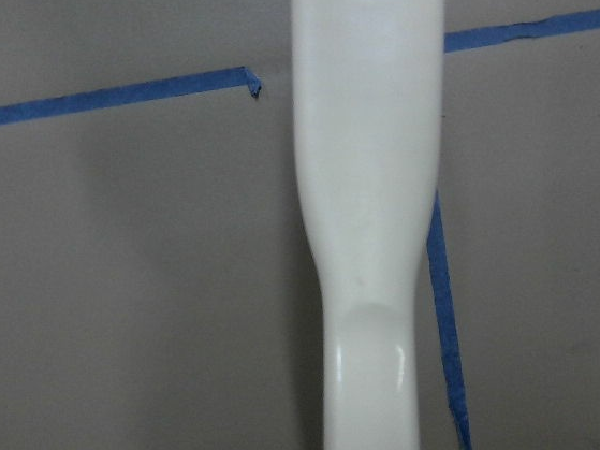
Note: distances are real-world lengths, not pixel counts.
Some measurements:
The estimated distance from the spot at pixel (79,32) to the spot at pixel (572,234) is 0.29 m.
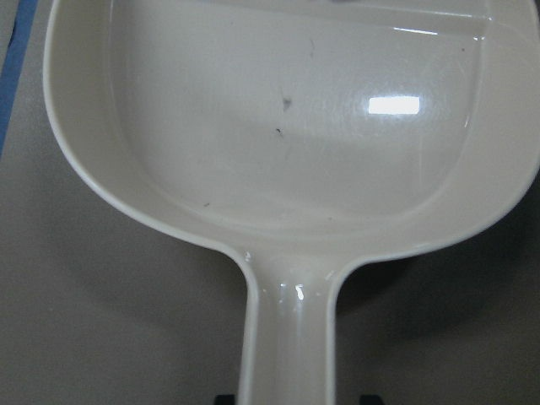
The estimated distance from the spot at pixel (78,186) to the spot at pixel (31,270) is 0.05 m.
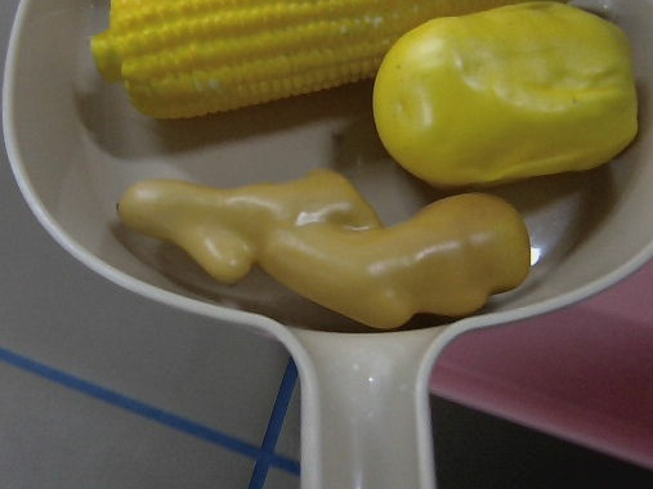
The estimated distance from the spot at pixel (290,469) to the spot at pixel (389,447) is 0.33 m.
